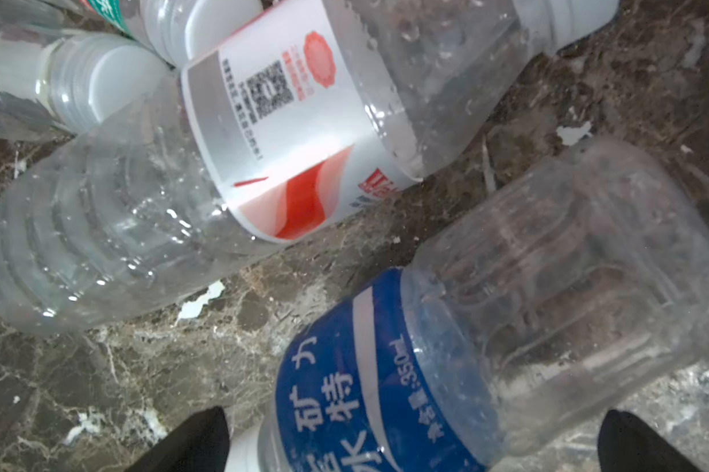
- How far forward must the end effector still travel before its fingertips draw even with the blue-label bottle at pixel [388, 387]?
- 0.007 m
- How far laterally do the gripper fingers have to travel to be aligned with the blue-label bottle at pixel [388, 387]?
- 0.004 m left
